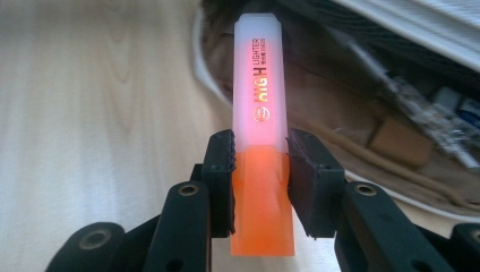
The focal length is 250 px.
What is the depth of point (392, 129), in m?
0.136
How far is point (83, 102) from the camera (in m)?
0.164
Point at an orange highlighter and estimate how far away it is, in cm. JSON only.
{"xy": [262, 238], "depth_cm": 7.5}
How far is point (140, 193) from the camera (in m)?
0.138
